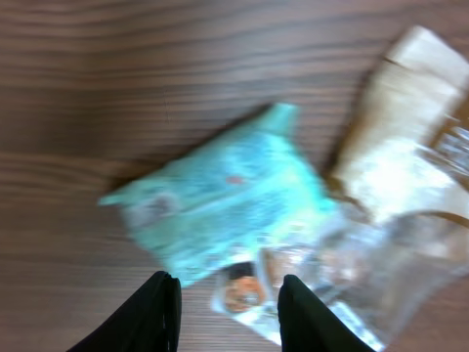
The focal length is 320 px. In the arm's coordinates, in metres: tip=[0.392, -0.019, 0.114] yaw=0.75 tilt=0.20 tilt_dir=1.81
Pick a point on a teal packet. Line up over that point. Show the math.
Teal packet: at (235, 199)
Spot straight below the gripper: (209, 187)
Error right in the image ≈ 0.016 m
Error up in the image ≈ -0.008 m
Image right, in the arm's axes = (cos(yaw), sin(yaw)) = (cos(0.75), sin(0.75)) = (0.732, 0.682)
Image up, in the arm's axes = (-sin(yaw), cos(yaw)) = (-0.682, 0.732)
Move = error right × image right + error up × image up = 0.016 × (0.732, 0.682) + (-0.008) × (-0.682, 0.732) = (0.017, 0.005) m
New position = tip + move = (0.392, -0.019) + (0.017, 0.005) = (0.409, -0.014) m
Distance to move = √(0.017² + 0.005²) = 0.018 m
Lined up before the move (within 0.02 m)? 0.018 < 0.02, so yes
